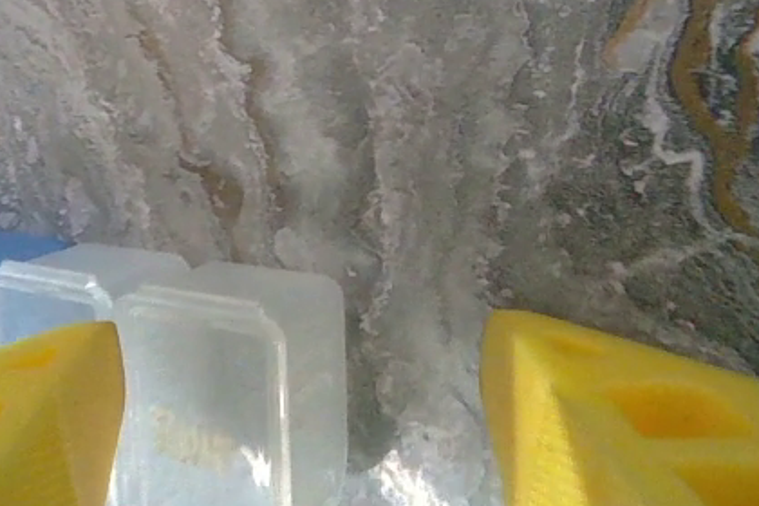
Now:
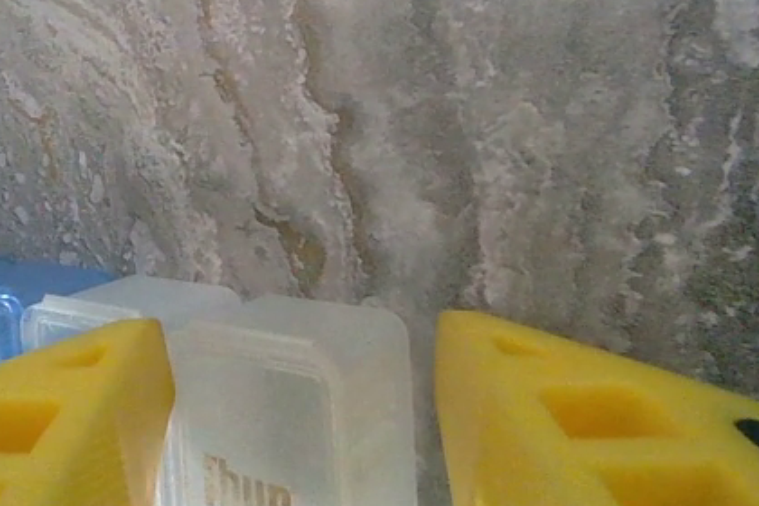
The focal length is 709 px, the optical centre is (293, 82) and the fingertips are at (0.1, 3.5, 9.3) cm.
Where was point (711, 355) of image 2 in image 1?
[566, 250]
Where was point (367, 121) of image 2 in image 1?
[276, 69]
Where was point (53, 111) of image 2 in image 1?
out of view
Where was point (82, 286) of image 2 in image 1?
[36, 253]
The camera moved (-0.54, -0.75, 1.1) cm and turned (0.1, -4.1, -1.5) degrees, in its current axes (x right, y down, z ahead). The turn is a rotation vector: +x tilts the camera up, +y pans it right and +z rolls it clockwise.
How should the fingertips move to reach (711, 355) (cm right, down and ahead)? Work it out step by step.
Match in image 1: (566, 250)
Lens distortion: small
With the camera's turn undone = (566, 250) rotated by (-0.1, 4.1, 1.5) degrees = (621, 264)
Parallax in y = 264 - 355 = -91 px
Pixels from centre = 264 - 82 = 182 px
Depth = (focal length · move down - pixels from centre · move ahead) / parallax = (709 · (-0.75) - 182 · 1.1) / (-91) = (-531.75 - 200.2) / (-91) = -731.95 / (-91) = 8.0 cm
Right of the camera = (x - centre x) · depth / focal length = (711 - 293) · 8.0 / 709 = 4.7 cm
Down from the camera = (y - centre y) · depth / focal length = (355 - 82) · 8.0 / 709 = 3.1 cm
From the fingertips = (right, down, depth) - fingertips = (4.7, 3.1, 8.0) - (0.1, 3.5, 9.3) = (4.6, -0.4, -1.3) cm
Would closing now pinch that exact spot? maybe
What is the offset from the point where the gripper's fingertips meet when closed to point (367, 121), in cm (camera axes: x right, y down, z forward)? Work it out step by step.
Match in image 1: (276, 69)
Lens distortion: small
With the camera's turn undone = (276, 69) rotated by (-0.1, 4.1, 1.5) degrees = (327, 70)
Parallax in y = 70 - 121 = -51 px
Pixels from centre = 70 - 82 = -12 px
Depth = (focal length · move down - pixels from centre · move ahead) / parallax = (709 · (-0.75) - (-12) · 1.1) / (-51) = (-531.75 - (-13.2)) / (-51) = -518.55 / (-51) = 10.2 cm
Right of the camera = (x - centre x) · depth / focal length = (367 - 293) · 10.2 / 709 = 1.1 cm
Down from the camera = (y - centre y) · depth / focal length = (121 - 82) · 10.2 / 709 = 0.6 cm
From the fingertips = (right, down, depth) - fingertips = (1.1, 0.6, 10.2) - (0.1, 3.5, 9.3) = (1.0, -2.9, 0.9) cm
Would closing now pinch that exact spot? no
